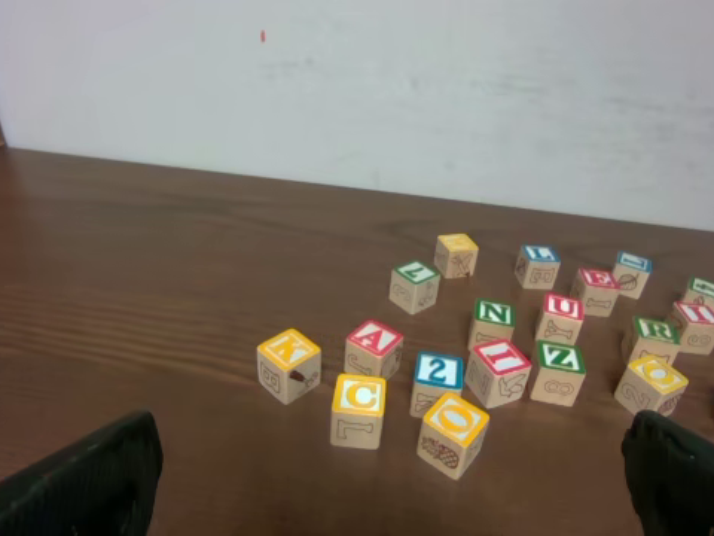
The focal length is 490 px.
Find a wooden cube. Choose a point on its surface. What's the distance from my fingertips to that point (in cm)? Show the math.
Where the fingertips would meet: pixel (384, 440), depth ≈ 9.5 cm
Wooden cube: pixel (499, 365), depth ≈ 31.3 cm
Ahead = object depth − fingertip depth = 31.3 − 9.5 = 21.8 cm
Right of the fingertips ≈ 7.2 cm
Down from the fingertips ≈ 2.9 cm
Straight-line distance = √(ahead² + right² + down²) = √(21.8² + 7.2² + 2.9²) = 23.1 cm
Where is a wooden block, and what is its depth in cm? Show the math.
Position in the image: (360, 389)
Edges: (354, 447), (362, 375)
Size in pixels = √((362 − 354)² + (447 − 375)²) = 72 px
Actual size ≈ 4.2 cm
Distance from the camera = focal length × actual size ÷ size in pixels = 490 × 4.2 ÷ 72 = 28.6 cm
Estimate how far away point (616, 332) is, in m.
0.406
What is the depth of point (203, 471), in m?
0.264
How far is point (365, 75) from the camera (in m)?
0.551
